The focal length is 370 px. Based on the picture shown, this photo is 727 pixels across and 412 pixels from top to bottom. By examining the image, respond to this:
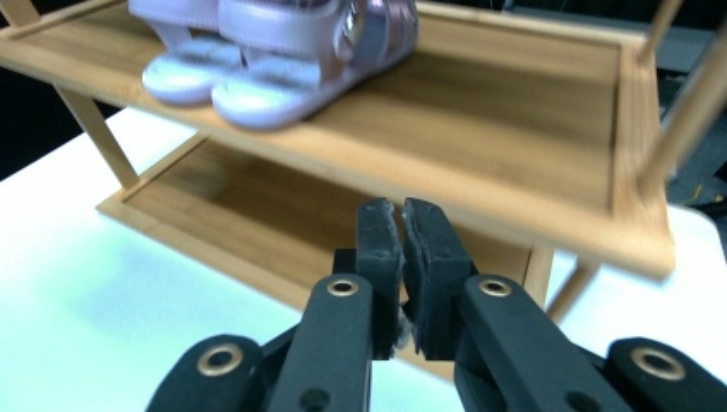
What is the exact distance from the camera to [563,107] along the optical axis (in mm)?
212

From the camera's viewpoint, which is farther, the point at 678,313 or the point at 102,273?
the point at 102,273

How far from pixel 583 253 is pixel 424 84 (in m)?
0.143

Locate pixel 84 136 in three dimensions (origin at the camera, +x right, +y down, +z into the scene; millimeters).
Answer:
(-406, -101, 540)

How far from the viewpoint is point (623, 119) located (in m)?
0.198

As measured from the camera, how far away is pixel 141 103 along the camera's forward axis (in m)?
0.231

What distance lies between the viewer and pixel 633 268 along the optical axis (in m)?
0.135

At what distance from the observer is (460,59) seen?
0.859 ft

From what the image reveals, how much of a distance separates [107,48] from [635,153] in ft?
1.181

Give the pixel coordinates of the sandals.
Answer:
(273, 52)

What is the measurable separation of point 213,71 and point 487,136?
16.1 cm

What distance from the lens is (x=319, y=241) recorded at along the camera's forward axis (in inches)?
15.01

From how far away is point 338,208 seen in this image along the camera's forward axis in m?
0.412

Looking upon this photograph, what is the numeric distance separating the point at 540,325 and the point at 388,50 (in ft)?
0.700

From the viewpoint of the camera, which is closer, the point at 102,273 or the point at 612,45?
the point at 612,45

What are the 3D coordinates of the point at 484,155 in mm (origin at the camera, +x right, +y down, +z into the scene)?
(61, -25, 186)

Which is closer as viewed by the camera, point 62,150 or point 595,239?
point 595,239

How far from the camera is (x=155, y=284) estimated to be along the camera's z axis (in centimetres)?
36.0
